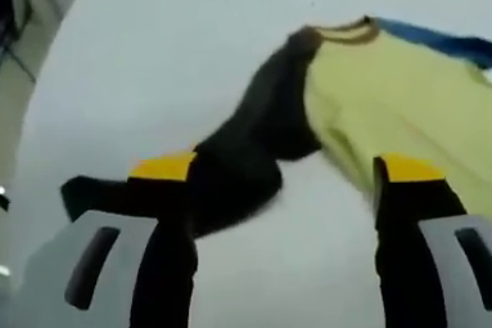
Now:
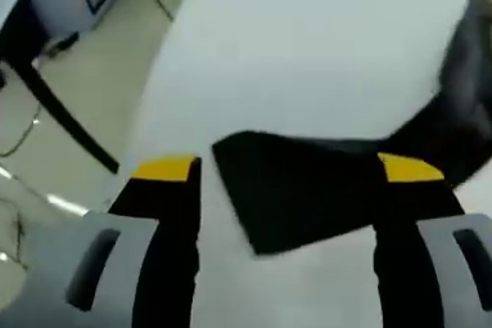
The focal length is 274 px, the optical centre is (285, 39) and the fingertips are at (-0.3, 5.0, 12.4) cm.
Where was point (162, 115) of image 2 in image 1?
[29, 168]
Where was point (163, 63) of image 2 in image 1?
[29, 123]
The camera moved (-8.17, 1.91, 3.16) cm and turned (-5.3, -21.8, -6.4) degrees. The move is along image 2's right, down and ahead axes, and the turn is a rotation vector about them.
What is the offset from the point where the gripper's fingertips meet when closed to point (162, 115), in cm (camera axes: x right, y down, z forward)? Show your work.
Match in image 1: (29, 168)
Lens distortion: too large to triangulate
Estimated depth: about 24.1 cm
Right of the camera: about -12.0 cm
Down from the camera: about 7.4 cm
From the fingertips = (right, down, depth) - fingertips = (-12.0, 7.4, 24.1) - (-0.3, 5.0, 12.4) = (-11.7, 2.4, 11.7) cm
Between the fingers? no
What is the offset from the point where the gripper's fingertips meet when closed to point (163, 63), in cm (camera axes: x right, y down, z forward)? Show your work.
Match in image 1: (29, 123)
Lens distortion: too large to triangulate
Estimated depth: about 30.5 cm
Right of the camera: about -14.6 cm
Down from the camera: about 2.9 cm
From the fingertips = (right, down, depth) - fingertips = (-14.6, 2.9, 30.5) - (-0.3, 5.0, 12.4) = (-14.3, -2.1, 18.1) cm
Between the fingers? no
